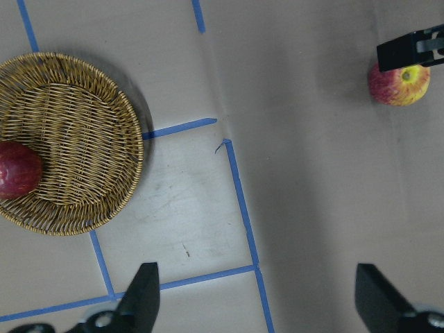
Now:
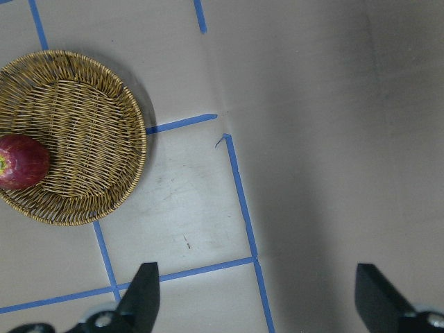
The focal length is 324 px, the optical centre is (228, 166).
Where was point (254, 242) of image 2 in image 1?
[255, 249]
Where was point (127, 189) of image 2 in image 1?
[123, 198]
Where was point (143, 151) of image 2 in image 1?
[139, 158]
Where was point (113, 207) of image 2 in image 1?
[109, 217]
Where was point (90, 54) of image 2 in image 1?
[83, 56]
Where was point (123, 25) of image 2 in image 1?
[117, 25]
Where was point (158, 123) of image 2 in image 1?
[155, 128]
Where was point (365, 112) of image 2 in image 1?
[371, 116]
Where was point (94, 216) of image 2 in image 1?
[89, 226]
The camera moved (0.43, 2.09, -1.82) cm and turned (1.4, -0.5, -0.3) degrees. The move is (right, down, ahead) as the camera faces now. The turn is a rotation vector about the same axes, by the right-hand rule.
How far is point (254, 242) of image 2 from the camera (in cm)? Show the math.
Same point in image 1: (255, 249)
Lens distortion: small
Without the rotation = (255, 249) rotated by (-1.4, 0.5, 0.3) degrees = (258, 258)
Disparity in y = 258 − 242 = 16 px
Pixels from centre = 258 − 166 = 92 px
Depth = (focal length × move down − pixels from centre × move ahead) ÷ disparity = (324 × 2.09 − 92 × (-1.82)) ÷ 16 = (677.16 − (-167.44)) ÷ 16 = 844.6 ÷ 16 = 52.8 cm
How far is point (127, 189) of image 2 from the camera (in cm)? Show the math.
Same point in image 1: (123, 198)
Lens distortion: small
Without the rotation = (123, 198) rotated by (-1.4, 0.5, 0.3) degrees = (126, 205)
Disparity in y = 205 − 189 = 16 px
Pixels from centre = 205 − 166 = 39 px
Depth = (focal length × move down − pixels from centre × move ahead) ÷ disparity = (324 × 2.09 − 39 × (-1.82)) ÷ 16 = (677.16 − (-70.98)) ÷ 16 = 748.14 ÷ 16 = 46.8 cm
